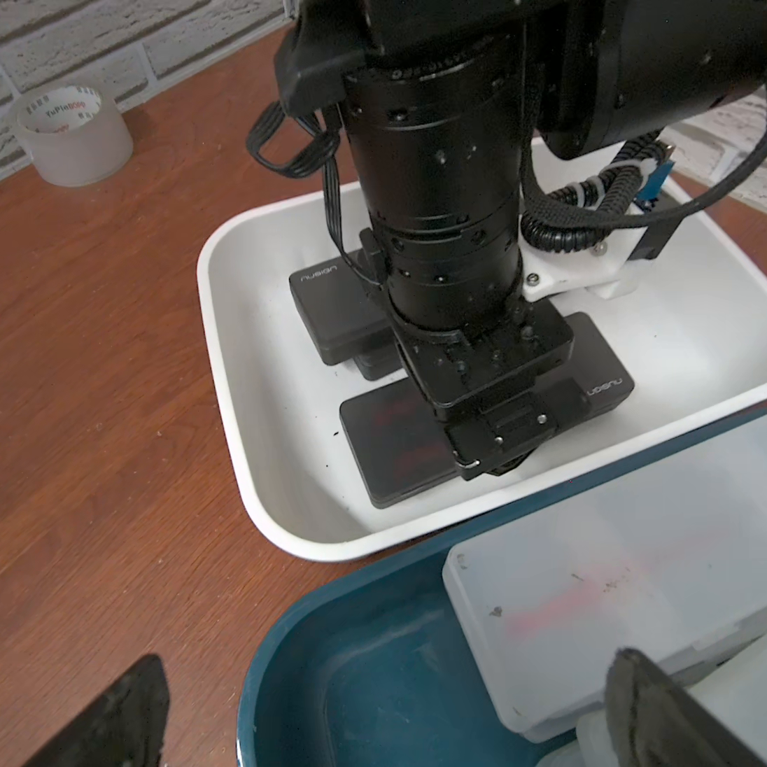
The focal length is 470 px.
Not the length, the width: how wide is the tape roll? Reply in plain English.
The estimated width of the tape roll is 9.2 cm.
the white storage box seen at (x=670, y=561) or the white tray seen at (x=707, y=336) nearer to camera
Reply in plain English.
Of the white storage box seen at (x=670, y=561) and the white tray seen at (x=707, y=336), the camera is closer to the white storage box.
